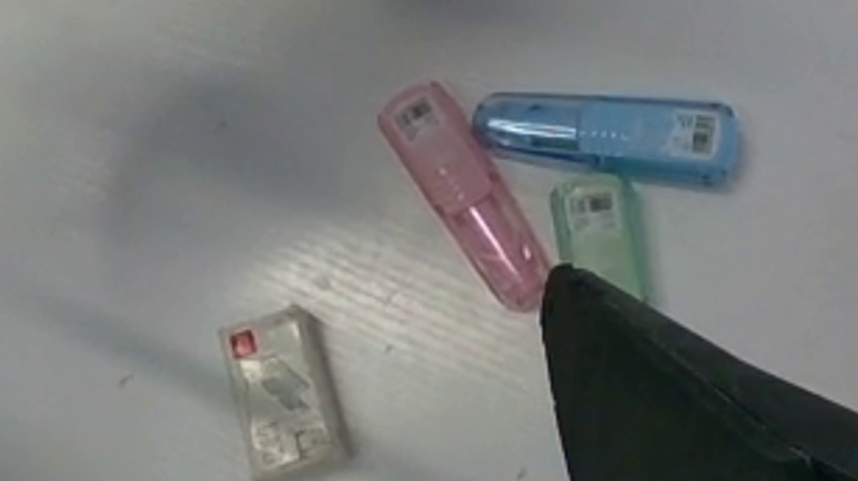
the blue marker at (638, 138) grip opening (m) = 0.02
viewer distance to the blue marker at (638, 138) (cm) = 35
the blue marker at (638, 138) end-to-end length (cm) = 9
